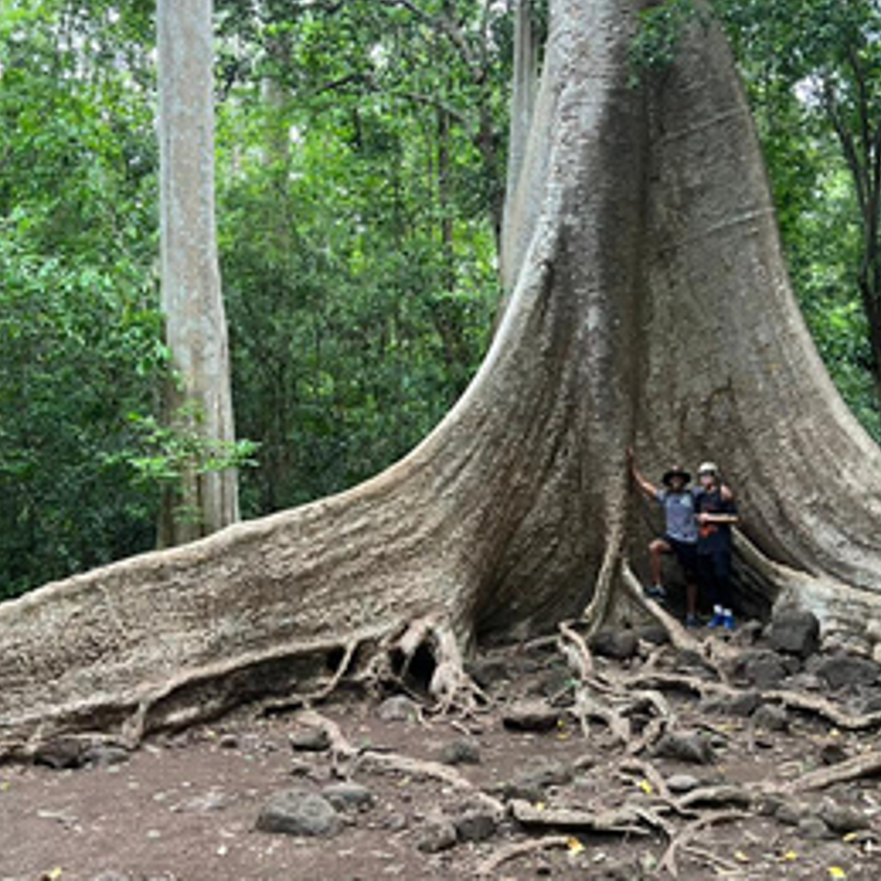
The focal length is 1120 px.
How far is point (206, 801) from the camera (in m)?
4.48
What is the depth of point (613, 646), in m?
6.46
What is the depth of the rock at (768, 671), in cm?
591.6
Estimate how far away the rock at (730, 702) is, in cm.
548.4
